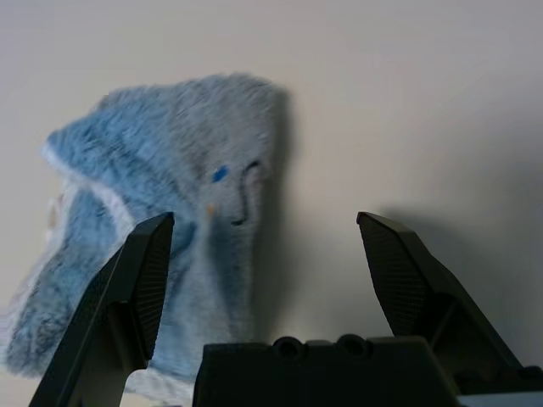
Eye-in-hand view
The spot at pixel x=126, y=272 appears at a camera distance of 87 mm.
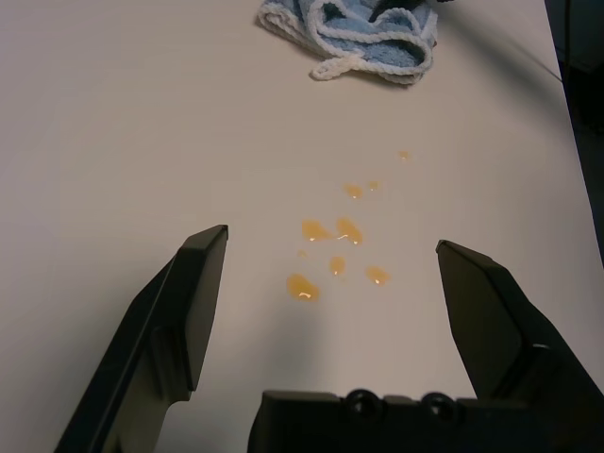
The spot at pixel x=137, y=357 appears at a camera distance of 69 mm.
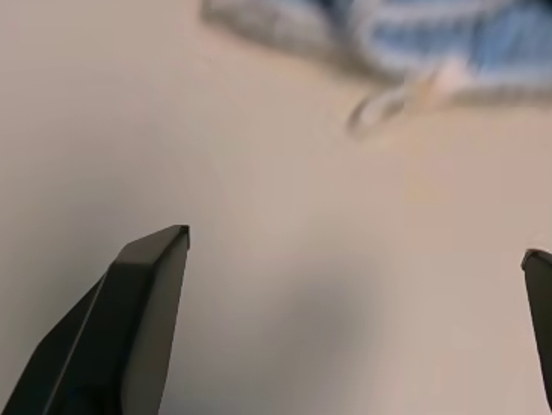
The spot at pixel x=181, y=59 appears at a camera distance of 253 mm.
